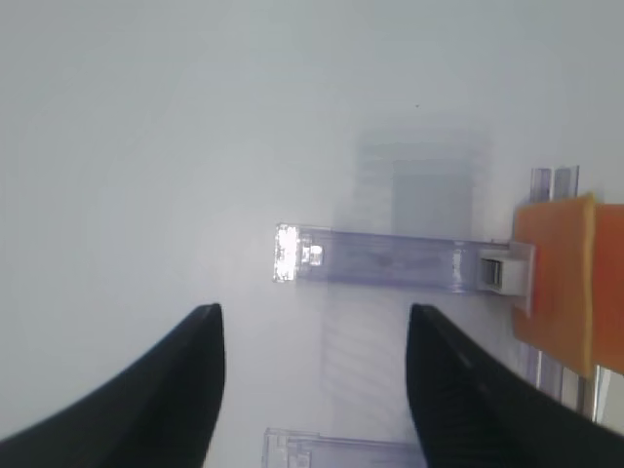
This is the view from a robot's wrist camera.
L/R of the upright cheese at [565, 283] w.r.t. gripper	right
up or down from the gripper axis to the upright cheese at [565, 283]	down
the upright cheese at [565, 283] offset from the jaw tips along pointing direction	0.103 meters
